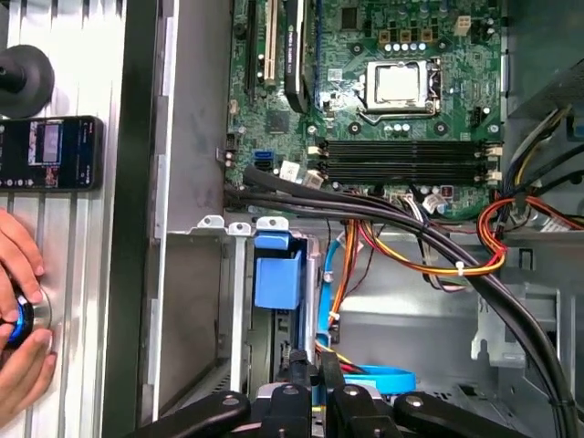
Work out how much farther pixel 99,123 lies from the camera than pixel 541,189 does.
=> 6.9 cm
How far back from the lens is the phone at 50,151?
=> 38.0 cm
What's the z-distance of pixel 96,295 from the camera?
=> 38.0 cm
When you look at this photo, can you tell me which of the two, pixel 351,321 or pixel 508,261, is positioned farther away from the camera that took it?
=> Pixel 351,321
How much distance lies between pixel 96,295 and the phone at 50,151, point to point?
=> 16.0 cm
